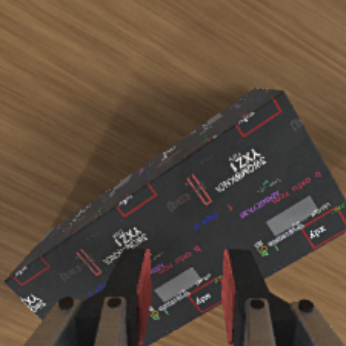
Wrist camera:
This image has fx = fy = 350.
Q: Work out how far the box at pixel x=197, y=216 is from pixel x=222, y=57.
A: 9.6 centimetres
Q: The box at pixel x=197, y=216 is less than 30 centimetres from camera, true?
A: yes
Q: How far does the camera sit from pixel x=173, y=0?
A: 19.5 centimetres
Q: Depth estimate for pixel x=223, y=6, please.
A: 19.4 centimetres
